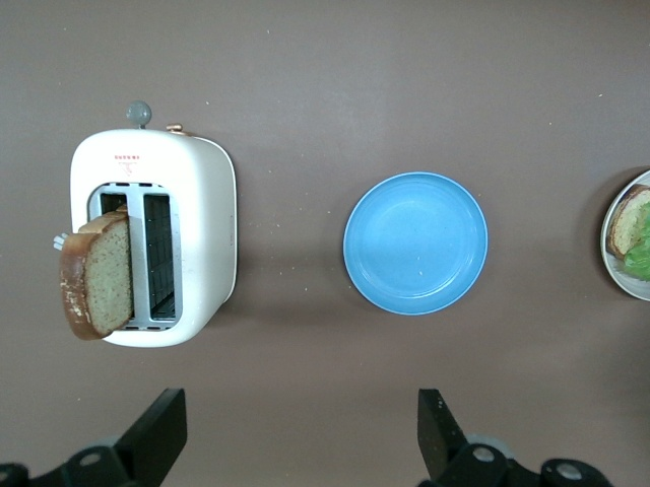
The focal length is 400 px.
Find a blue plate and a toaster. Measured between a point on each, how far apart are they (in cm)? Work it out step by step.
Blue plate: at (416, 230), depth ~ 55.0 cm
Toaster: at (173, 177), depth ~ 37.7 cm
Offset across the image ~ 27.6 cm
Depth offset = 55.0 - 37.7 = 17.3 cm
Distance = sqrt(offset across the image**2 + depth offset**2) = sqrt(27.6**2 + 17.3**2) = 32.6 cm
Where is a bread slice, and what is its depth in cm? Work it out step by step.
Position in the image: (95, 254)
Edge pixels: (92, 220), (99, 338)
Size in the image = sqrt((99 - 92)**2 + (338 - 220)**2) = 118 px
True size ~ 10.6 cm
Distance = focal length * true size / size in the image = 400 * 10.6 / 118 = 35.9 cm
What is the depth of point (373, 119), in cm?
52.8
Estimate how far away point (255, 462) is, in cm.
61.8
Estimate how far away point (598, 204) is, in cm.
55.7
